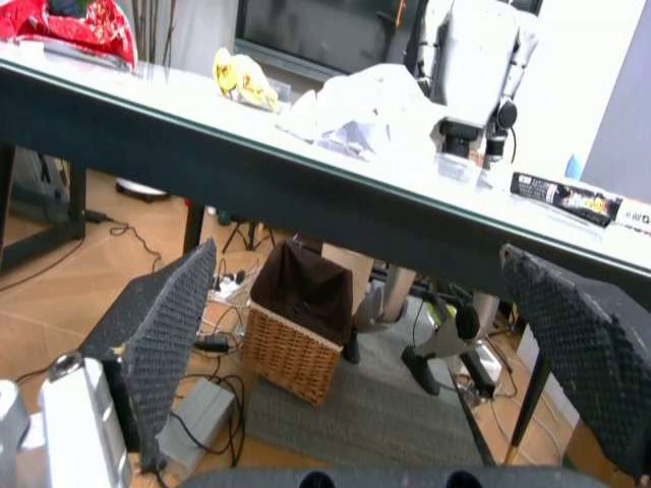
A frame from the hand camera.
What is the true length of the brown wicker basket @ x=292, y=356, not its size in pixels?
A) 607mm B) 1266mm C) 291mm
C

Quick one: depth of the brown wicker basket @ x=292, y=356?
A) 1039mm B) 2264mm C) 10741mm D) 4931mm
A

